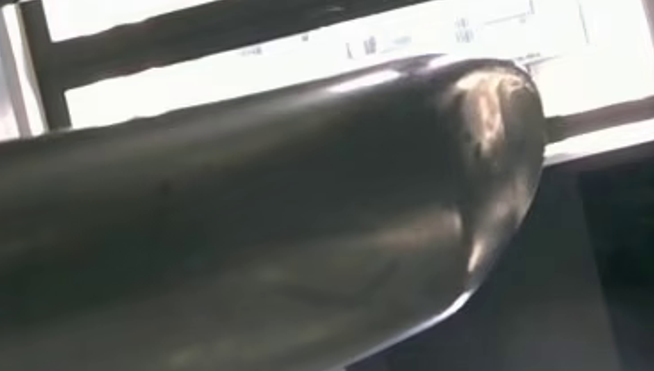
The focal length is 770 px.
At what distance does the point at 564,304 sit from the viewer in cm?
34.9

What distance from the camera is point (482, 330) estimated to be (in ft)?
1.149

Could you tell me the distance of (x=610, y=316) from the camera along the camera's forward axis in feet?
1.146

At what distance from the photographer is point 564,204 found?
1.141 ft

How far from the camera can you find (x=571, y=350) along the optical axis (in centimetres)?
35.0

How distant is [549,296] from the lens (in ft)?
1.146

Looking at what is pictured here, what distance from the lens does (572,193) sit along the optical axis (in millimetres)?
348
